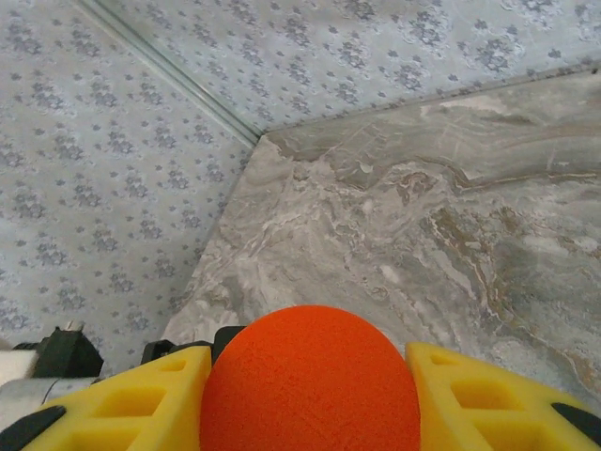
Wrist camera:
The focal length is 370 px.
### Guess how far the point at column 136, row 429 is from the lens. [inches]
2.3 in

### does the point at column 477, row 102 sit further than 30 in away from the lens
no

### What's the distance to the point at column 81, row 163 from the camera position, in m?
0.646 m

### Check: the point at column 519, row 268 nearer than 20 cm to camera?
no

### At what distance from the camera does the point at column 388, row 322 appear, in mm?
400 mm

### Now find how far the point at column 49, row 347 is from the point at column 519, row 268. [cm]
36.0 cm

